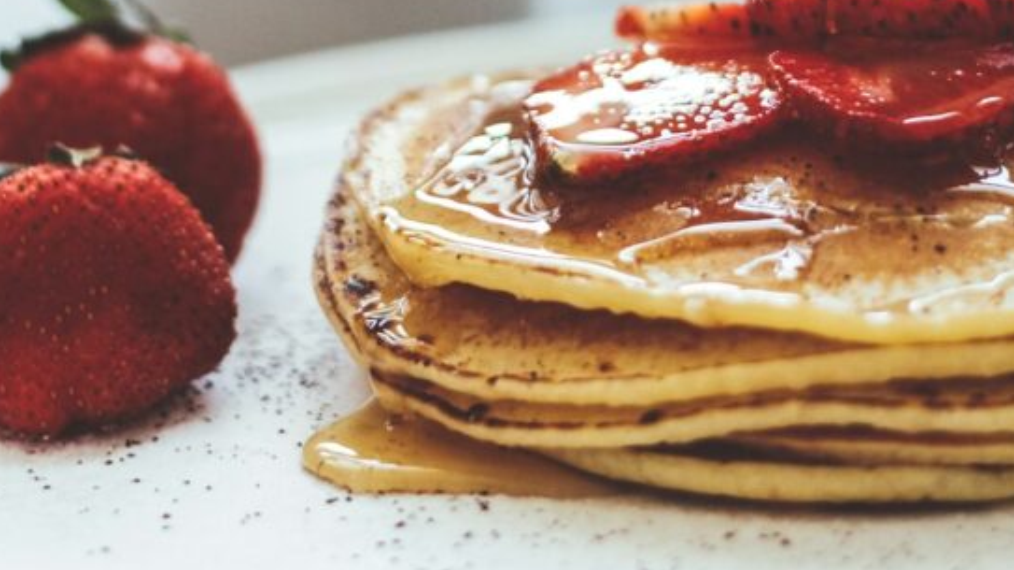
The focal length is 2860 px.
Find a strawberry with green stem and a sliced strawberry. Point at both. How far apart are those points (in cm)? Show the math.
Strawberry with green stem: pixel (127, 105), depth ≈ 35.5 cm
Sliced strawberry: pixel (908, 14), depth ≈ 32.8 cm
Gap in the image plane ≈ 9.4 cm
Depth gap = 35.5 - 32.8 = 2.7 cm
Straight-line distance = √(gap in the image plane² + depth gap²) = √(9.4² + 2.7²) = 9.8 cm
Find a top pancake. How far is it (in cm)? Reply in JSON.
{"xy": [833, 223], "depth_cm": 31.0}
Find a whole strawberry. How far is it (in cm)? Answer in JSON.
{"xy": [77, 294], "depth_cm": 31.6}
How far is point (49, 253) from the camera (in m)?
0.316
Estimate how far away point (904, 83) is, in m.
0.323
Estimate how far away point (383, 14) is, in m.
0.464
